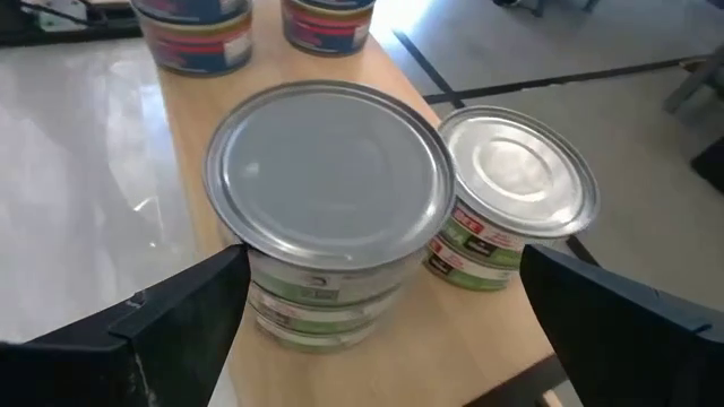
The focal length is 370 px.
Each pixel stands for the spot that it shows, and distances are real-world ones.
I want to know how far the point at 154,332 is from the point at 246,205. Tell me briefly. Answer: About 4.9 cm apart.
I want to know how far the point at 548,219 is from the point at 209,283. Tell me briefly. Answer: About 14.7 cm apart.
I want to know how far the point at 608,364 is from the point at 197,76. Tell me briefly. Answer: About 30.2 cm apart.
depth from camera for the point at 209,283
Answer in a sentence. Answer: The camera is 8.0 cm from the point at 209,283.
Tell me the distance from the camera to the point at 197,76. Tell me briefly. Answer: Maybe 28.2 cm.
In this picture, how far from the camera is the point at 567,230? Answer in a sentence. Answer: It's about 16.5 cm away.
